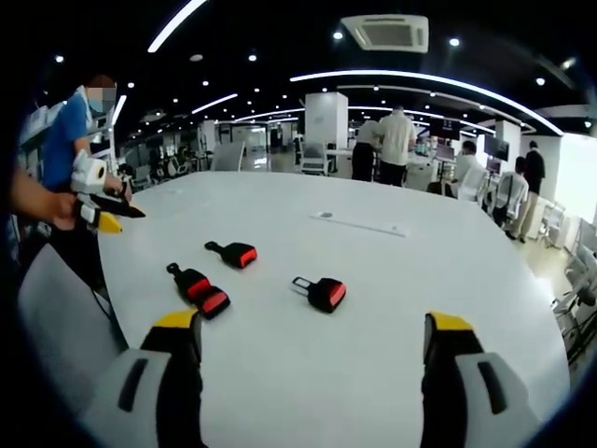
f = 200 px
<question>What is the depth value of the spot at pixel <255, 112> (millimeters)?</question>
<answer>about 5869mm</answer>
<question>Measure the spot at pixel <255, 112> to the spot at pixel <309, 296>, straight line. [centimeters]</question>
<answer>about 717.4cm</answer>
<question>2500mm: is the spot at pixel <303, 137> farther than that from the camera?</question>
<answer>yes</answer>
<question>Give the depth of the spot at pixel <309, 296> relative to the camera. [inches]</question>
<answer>about 11.4in</answer>
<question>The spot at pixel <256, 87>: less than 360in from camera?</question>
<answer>yes</answer>
